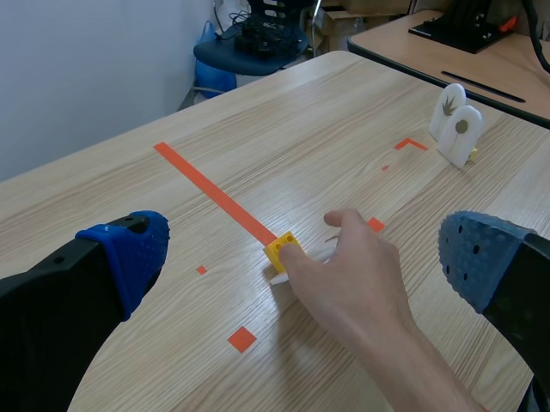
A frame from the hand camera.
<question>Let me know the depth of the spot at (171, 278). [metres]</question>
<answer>0.358m.</answer>
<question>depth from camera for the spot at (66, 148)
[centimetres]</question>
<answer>I'd say 101.7cm.</answer>
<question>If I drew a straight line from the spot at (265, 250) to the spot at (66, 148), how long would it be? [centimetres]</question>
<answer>Roughly 94.0cm.</answer>
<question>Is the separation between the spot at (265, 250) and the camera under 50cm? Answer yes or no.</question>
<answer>Yes.</answer>
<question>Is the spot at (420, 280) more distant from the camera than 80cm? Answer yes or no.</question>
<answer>No.</answer>
